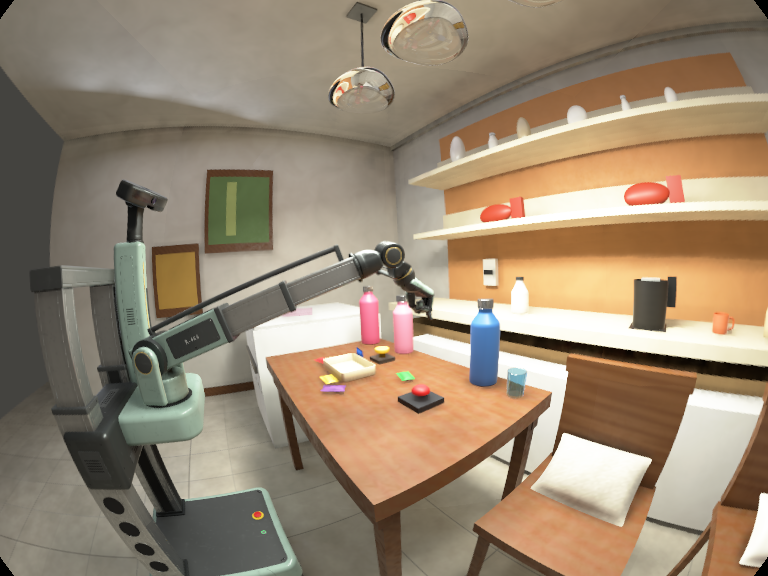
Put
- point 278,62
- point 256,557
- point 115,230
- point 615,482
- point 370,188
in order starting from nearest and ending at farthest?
point 615,482 < point 256,557 < point 278,62 < point 115,230 < point 370,188

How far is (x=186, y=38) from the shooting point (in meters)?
0.98

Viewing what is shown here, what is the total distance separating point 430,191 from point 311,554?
125.09 inches

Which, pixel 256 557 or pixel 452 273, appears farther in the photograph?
pixel 452 273

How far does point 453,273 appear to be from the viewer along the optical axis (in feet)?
8.76

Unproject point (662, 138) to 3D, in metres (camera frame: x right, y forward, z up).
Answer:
(1.633, 0.901, 0.877)

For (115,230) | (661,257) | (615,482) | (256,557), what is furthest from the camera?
(115,230)

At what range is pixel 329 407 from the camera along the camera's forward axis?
0.86 m

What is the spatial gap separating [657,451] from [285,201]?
3.25m

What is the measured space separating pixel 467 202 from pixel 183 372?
2.46 m

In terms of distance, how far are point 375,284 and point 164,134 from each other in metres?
2.97

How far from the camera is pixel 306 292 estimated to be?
0.69 m

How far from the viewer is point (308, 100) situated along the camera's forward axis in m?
2.14

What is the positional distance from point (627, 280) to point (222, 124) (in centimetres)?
372.1

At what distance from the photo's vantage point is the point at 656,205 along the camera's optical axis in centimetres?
84.6

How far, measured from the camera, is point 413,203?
3205 mm

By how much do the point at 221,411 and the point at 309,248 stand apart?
186.4 centimetres

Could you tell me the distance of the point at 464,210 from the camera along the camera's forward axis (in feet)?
8.11

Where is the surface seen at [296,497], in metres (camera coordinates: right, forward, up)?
(-0.471, 1.178, -1.127)

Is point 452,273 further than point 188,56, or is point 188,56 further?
point 452,273

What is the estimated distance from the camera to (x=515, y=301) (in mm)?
1561

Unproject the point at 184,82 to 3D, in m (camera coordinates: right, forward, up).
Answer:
(-1.583, 1.417, 1.631)

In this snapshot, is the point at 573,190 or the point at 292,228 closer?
the point at 573,190
